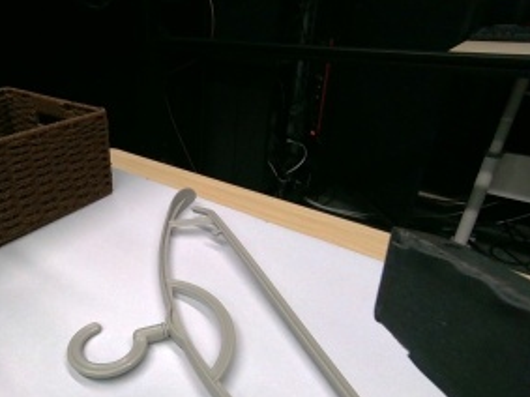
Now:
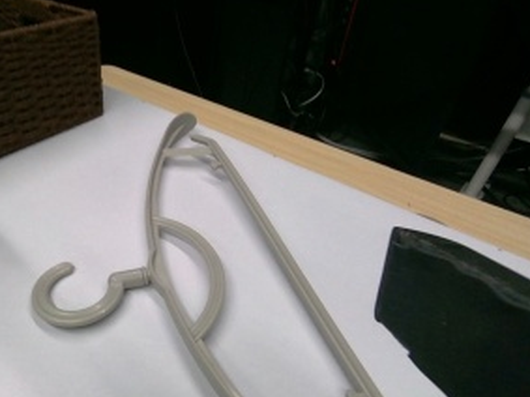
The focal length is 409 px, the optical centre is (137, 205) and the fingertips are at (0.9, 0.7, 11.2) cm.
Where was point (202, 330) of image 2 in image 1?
[219, 373]
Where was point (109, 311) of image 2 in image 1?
[136, 363]
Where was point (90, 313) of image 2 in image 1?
[120, 365]
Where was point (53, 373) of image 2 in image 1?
out of view
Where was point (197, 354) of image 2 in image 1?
[216, 394]
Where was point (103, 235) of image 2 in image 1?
[124, 297]
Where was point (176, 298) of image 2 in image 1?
[194, 348]
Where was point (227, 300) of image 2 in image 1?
[238, 350]
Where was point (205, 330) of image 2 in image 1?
[221, 373]
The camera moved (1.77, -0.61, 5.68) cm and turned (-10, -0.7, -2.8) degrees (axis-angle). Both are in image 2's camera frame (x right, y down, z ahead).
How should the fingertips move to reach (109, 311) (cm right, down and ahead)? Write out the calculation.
Match in image 1: (136, 363)
Lens distortion: small
Without the rotation = (136, 363) rotated by (10, 0.7, 2.8) degrees = (135, 285)
Shift in x = 135 − 109 = 26 px
Pixels from centre = 135 − 137 = -2 px
Depth = (focal length × move right − pixels from centre × move ahead) / shift = (409 × 1.77 − (-2) × 5.68) / 26 = (723.93 − (-11.36)) / 26 = 735.29 / 26 = 28.3 cm
Right of the camera = (x − centre x) × depth / focal length = (109 − 137) × 28.3 / 409 = -1.9 cm
Down from the camera = (y − centre y) × depth / focal length = (311 − 205) × 28.3 / 409 = 7.3 cm
Offset = (right, down, depth) − fingertips = (-1.9, 7.3, 28.3) − (0.9, 0.7, 11.2) = (-2.8, 6.6, 17.1) cm
Would the fingertips close on that exact spot? no
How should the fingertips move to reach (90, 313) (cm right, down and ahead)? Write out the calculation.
Match in image 1: (120, 365)
Lens distortion: small
Without the rotation = (120, 365) rotated by (10, 0.7, 2.8) degrees = (120, 286)
Shift in x = 120 − 90 = 30 px
Pixels from centre = 120 − 137 = -17 px
Depth = (focal length × move right − pixels from centre × move ahead) / shift = (409 × 1.77 − (-17) × 5.68) / 30 = (723.93 − (-96.56)) / 30 = 820.49 / 30 = 27.3 cm
Right of the camera = (x − centre x) × depth / focal length = (90 − 137) × 27.3 / 409 = -3.1 cm
Down from the camera = (y − centre y) × depth / focal length = (313 − 205) × 27.3 / 409 = 7.2 cm
Offset = (right, down, depth) − fingertips = (-3.1, 7.2, 27.3) − (0.9, 0.7, 11.2) = (-4.0, 6.5, 16.1) cm
Would the fingertips close on that exact spot? no
